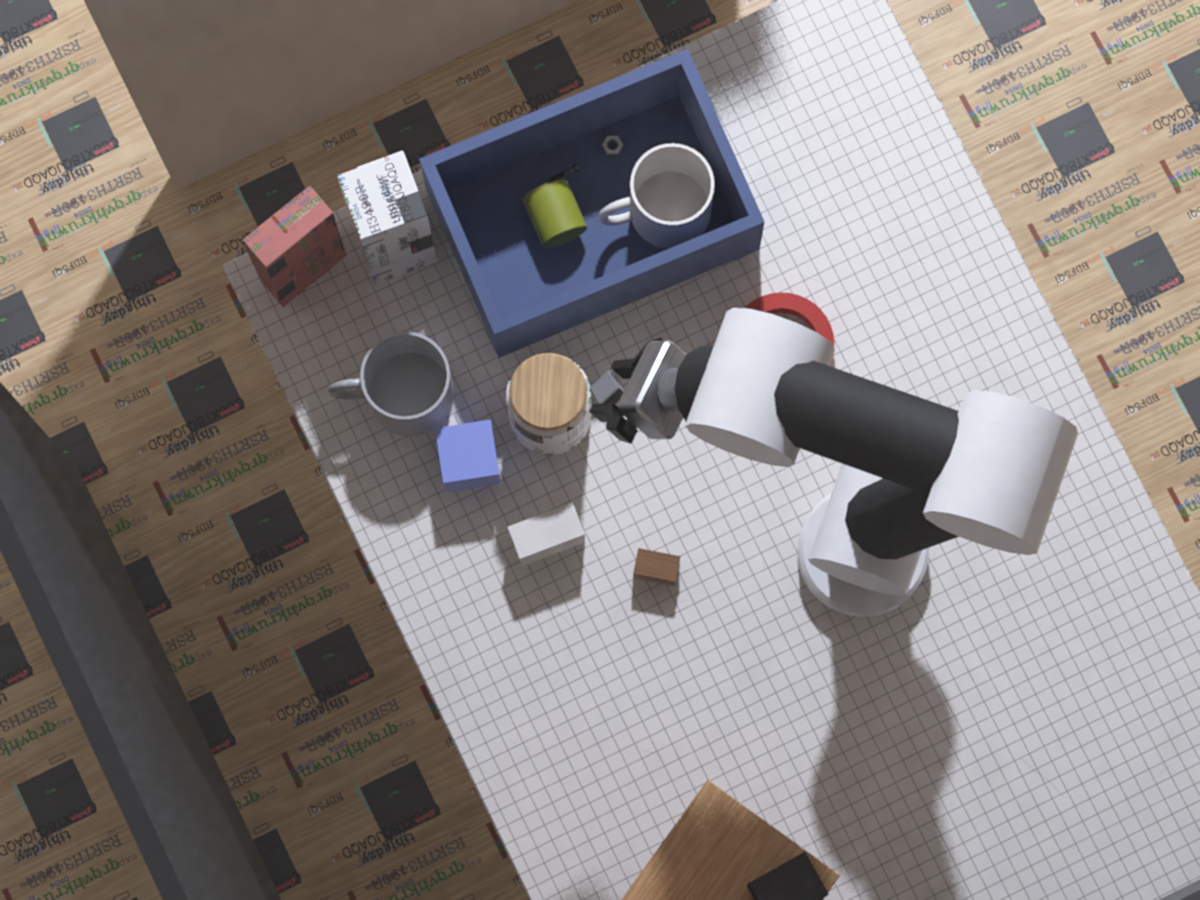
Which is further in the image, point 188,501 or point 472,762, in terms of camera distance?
point 188,501

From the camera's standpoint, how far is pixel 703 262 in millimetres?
3549

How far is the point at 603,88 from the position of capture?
3512 mm

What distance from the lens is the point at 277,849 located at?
13.546 ft

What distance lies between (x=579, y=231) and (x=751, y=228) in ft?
0.648

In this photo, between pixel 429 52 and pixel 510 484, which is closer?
pixel 510 484

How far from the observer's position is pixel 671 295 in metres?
3.595

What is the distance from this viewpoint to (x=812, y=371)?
2986 millimetres

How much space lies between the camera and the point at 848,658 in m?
3.524

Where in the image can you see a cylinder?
[554, 213]

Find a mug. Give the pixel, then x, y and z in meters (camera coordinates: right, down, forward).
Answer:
[403, 384], at (-0.206, -0.069, 3.574)

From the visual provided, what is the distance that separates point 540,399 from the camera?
3.441 meters

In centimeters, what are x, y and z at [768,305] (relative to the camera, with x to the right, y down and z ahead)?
(17.6, -15.1, 356.8)

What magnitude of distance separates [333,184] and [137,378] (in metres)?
0.346

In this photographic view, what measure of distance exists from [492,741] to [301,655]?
710 millimetres

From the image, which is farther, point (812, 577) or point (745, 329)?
point (812, 577)

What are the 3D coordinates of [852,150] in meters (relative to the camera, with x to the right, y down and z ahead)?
(0.269, -0.319, 3.623)

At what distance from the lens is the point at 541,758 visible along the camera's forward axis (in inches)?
138.06

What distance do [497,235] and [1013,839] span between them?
2.722 feet
